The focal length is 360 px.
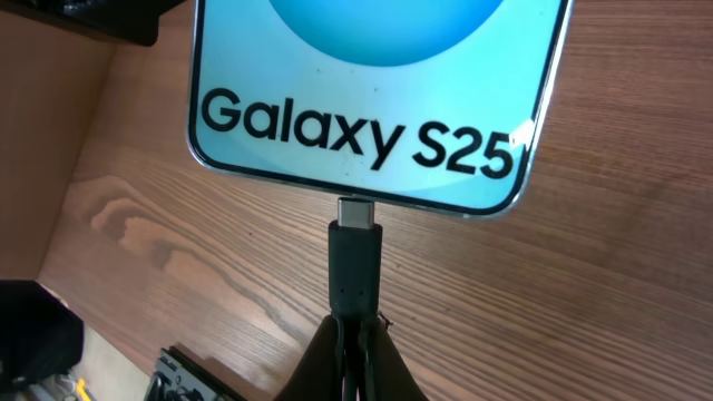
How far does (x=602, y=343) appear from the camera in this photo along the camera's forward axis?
0.943 feet

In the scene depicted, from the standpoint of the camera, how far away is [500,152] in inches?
2.74

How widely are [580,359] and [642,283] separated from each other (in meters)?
0.077

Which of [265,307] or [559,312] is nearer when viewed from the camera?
[559,312]

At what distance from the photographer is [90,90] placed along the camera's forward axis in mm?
678

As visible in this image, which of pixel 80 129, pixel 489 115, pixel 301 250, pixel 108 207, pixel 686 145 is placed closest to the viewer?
pixel 489 115

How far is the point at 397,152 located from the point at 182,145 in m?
0.560

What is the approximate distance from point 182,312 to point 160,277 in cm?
6.9

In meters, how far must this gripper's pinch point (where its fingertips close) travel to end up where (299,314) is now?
0.339

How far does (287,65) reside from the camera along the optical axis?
2.82 inches

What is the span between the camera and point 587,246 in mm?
303

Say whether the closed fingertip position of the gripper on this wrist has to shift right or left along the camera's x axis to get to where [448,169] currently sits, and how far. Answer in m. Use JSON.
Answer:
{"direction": "right", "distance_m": 0.019}

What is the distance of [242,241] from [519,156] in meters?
0.441

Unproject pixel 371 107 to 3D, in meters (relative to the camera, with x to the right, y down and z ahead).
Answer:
(0.004, -0.018, 0.071)

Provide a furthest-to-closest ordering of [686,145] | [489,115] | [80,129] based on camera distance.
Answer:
1. [80,129]
2. [686,145]
3. [489,115]

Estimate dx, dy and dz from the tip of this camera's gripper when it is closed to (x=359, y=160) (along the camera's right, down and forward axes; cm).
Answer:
(0.1, -4.3, -2.2)

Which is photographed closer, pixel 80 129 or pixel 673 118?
pixel 673 118

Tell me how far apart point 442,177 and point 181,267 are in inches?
20.51

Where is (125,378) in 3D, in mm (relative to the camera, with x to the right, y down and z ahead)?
(-1120, 881, 1761)

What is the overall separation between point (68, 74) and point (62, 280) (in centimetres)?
36.9

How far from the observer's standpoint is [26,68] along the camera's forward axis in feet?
1.952

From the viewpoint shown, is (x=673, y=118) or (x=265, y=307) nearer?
(x=673, y=118)

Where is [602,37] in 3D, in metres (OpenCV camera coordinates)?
(0.227, -0.148, 0.326)

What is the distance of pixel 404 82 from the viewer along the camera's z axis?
7.0 cm

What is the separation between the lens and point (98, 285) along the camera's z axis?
58.8 cm

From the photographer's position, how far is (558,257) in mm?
311

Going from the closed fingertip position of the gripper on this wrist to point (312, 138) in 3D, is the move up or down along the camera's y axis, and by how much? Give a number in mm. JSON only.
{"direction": "up", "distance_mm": 47}
